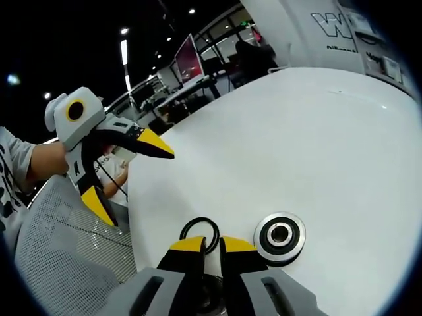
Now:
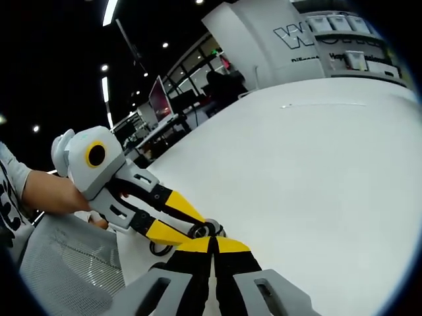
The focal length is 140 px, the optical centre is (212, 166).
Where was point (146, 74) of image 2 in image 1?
[169, 39]
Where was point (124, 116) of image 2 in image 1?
[143, 79]
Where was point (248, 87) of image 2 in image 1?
[279, 63]
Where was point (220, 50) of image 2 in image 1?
[252, 22]
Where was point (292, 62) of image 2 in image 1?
[327, 49]
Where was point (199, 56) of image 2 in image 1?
[227, 26]
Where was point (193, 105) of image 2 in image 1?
[219, 71]
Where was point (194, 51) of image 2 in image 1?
[222, 19]
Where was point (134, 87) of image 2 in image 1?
[156, 49]
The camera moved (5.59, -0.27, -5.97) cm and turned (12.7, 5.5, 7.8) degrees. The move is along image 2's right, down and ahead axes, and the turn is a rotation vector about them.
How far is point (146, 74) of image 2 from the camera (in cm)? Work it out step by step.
Same point in image 1: (169, 39)
Lens distortion: too large to triangulate
Depth by eye ~ 289.3 cm
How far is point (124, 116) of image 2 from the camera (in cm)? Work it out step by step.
Same point in image 1: (143, 79)
Lens distortion: too large to triangulate
Depth by eye ~ 385.6 cm
